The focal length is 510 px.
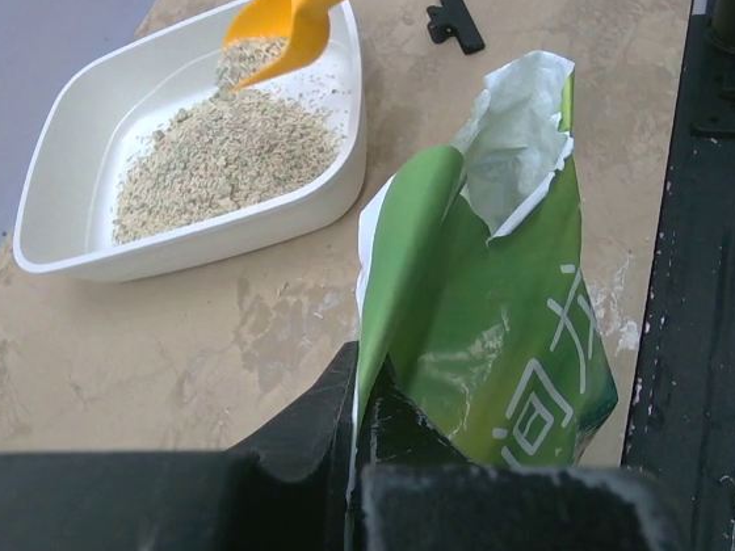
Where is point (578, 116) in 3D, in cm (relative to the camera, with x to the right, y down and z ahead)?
(17.9, -13.6, 42.4)

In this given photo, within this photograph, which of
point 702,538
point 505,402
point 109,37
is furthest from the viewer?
point 109,37

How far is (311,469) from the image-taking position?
0.064 metres

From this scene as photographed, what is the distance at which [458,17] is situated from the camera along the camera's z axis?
1.670ft

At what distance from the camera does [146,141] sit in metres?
0.608

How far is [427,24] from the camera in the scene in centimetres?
52.6

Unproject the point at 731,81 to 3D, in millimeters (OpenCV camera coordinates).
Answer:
(281, -149, 375)

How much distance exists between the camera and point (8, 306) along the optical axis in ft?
1.903

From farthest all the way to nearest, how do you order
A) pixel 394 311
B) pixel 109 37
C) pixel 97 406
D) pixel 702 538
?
1. pixel 109 37
2. pixel 97 406
3. pixel 702 538
4. pixel 394 311

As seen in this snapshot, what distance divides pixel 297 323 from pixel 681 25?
16.55 inches

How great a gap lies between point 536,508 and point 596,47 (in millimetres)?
509

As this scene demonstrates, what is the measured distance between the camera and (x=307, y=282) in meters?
0.450

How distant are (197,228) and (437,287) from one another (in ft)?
1.010

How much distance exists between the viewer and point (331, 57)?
1.802ft

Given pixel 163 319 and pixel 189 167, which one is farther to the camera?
pixel 189 167

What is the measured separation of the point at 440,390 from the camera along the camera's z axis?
14.3 centimetres

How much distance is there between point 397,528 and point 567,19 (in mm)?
544

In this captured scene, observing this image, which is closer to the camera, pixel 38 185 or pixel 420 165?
pixel 420 165

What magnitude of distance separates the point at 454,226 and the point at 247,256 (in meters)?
0.368

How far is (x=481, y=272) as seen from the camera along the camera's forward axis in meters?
0.152

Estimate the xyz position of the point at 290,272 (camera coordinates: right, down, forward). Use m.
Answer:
(-0.068, -0.003, 0.461)

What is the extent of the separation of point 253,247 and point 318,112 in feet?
0.533
